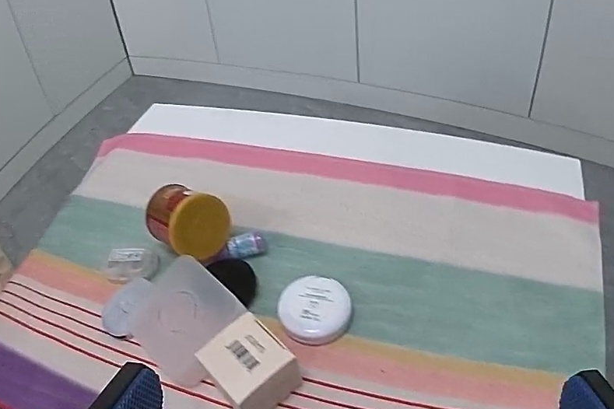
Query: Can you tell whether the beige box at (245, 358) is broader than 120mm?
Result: No.
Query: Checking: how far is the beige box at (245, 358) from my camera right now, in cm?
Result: That's 30.3cm.
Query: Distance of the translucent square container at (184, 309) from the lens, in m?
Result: About 0.339m.
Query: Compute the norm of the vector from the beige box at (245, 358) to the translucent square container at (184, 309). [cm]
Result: Looks like 7.1cm.
